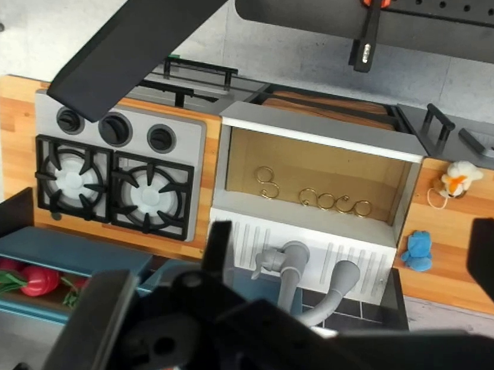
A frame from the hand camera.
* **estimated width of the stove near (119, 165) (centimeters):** 29
